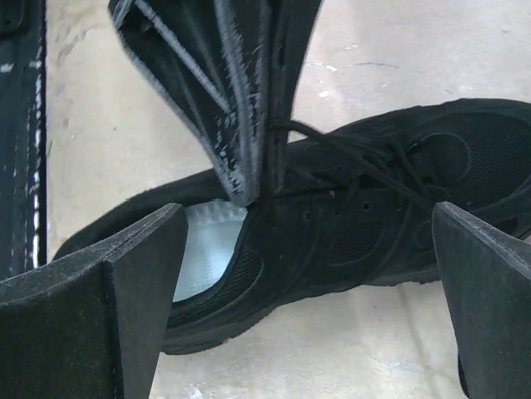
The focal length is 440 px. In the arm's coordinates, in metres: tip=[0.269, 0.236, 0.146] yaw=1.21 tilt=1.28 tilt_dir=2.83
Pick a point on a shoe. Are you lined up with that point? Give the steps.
Shoe: pixel (332, 236)
Spot straight below the gripper: (329, 240)
Offset right in the picture ≈ 0.001 m
Offset up in the picture ≈ 0.003 m
Picture right, in the arm's axes = (cos(yaw), sin(yaw)) = (cos(1.21), sin(1.21)) = (0.353, 0.936)
Picture up, in the arm's axes = (-sin(yaw), cos(yaw)) = (-0.936, 0.353)
Move = offset right * picture right + offset up * picture up = 0.001 * (0.353, 0.936) + 0.003 * (-0.936, 0.353) = (-0.002, 0.002) m
Target = tip + move = (0.269, 0.236) + (-0.002, 0.002) = (0.267, 0.238) m
Distance to move = sqrt((-0.002)^2 + 0.002^2) = 0.003 m
Lined up (within 0.02 m)? 0.003 < 0.02, so yes
